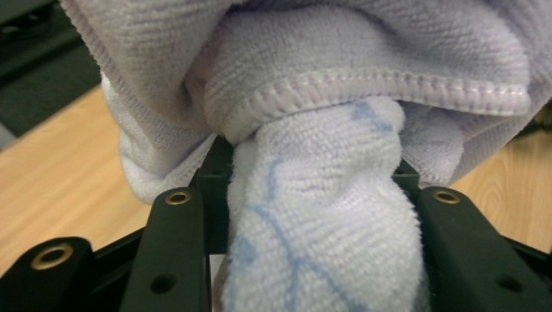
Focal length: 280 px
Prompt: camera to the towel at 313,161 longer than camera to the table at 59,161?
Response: No.

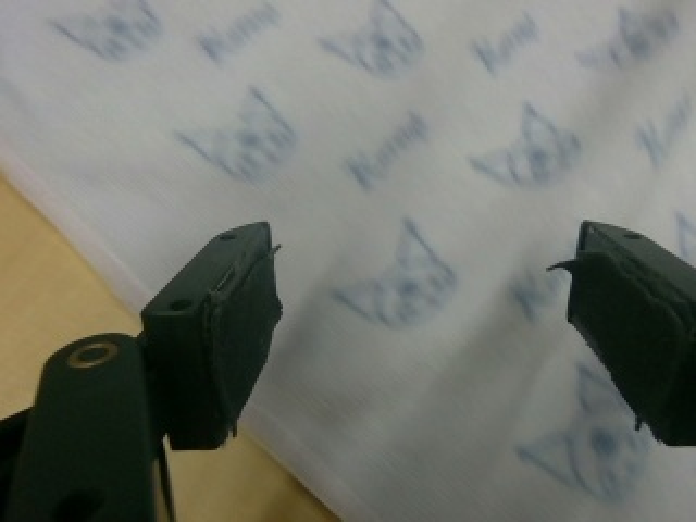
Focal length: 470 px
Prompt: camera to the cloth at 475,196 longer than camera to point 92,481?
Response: Yes.

